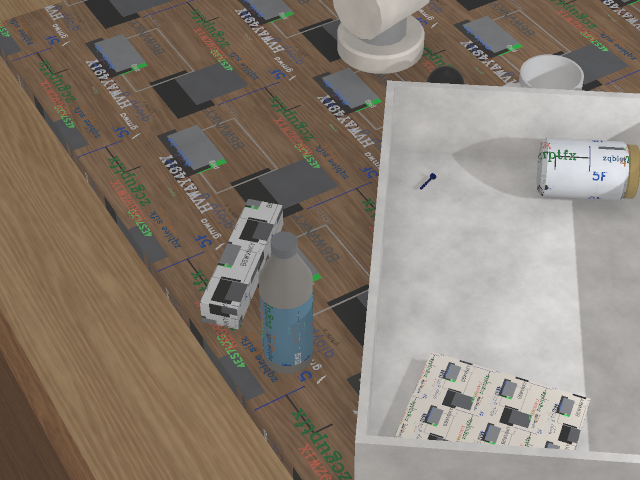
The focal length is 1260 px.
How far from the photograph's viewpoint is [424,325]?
1.559m

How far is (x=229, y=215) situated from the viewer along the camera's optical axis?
1.703 metres

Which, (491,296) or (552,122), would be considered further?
(552,122)

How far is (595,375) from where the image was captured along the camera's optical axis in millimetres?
1502

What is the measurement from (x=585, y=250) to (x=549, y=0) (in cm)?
57.1

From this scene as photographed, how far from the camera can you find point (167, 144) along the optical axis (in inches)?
71.13

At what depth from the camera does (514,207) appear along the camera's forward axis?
170.6 cm

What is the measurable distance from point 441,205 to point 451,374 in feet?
0.993

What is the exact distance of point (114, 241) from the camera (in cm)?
294.3

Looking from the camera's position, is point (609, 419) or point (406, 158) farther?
point (406, 158)

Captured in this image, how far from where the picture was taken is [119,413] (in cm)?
259.3

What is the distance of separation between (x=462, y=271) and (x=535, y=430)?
0.268 metres

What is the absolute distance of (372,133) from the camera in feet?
5.973

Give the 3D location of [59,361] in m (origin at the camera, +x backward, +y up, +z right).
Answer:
(-2.691, -0.259, -0.556)

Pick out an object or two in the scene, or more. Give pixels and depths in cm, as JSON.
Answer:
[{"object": "box", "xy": [241, 264], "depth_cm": 158.6}, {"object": "jar", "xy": [588, 169], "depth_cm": 166.1}]

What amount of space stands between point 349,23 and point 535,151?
1.150ft

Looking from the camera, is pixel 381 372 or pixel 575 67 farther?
pixel 575 67

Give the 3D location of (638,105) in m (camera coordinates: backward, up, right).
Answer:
(-1.691, 0.180, 0.427)
